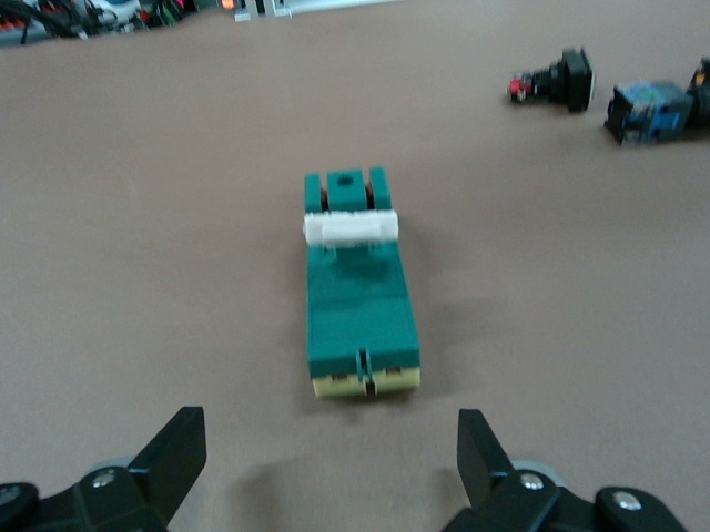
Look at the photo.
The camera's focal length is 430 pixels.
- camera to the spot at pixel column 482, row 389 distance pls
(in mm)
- 177 mm.
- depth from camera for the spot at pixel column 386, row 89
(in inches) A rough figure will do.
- 16 in.
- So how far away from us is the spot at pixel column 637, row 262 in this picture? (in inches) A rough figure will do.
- 9 in.
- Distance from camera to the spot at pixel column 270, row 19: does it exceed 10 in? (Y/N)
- Y.
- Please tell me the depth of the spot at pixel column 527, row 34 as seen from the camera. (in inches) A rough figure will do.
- 19 in.
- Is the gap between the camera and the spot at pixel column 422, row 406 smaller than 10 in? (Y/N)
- Y.
